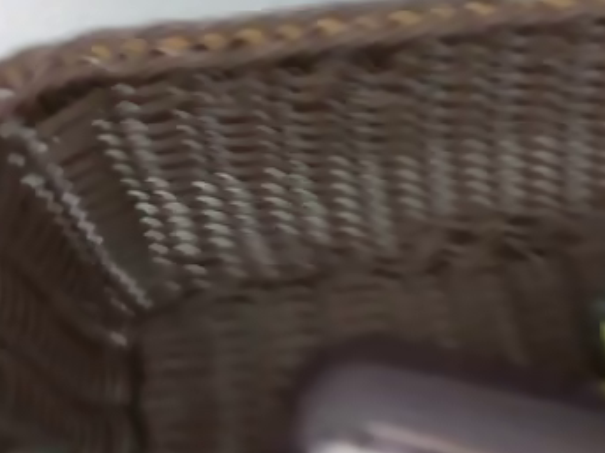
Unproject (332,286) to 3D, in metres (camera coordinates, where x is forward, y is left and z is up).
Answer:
(0.352, -0.010, -0.020)

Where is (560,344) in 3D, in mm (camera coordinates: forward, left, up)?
(336, -81, -37)

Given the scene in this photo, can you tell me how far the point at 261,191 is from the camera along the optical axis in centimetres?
33.4

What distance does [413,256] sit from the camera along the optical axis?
1.168 ft

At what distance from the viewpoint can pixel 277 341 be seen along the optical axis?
0.343 metres

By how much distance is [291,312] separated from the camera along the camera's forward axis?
0.348 m

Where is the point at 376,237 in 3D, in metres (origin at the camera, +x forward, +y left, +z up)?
(0.354, -0.024, -0.004)

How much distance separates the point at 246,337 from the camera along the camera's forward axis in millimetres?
344

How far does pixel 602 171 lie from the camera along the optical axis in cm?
34.6

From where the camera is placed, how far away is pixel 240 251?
35.0 cm

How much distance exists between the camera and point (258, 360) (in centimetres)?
34.0

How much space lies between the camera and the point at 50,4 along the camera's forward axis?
394mm
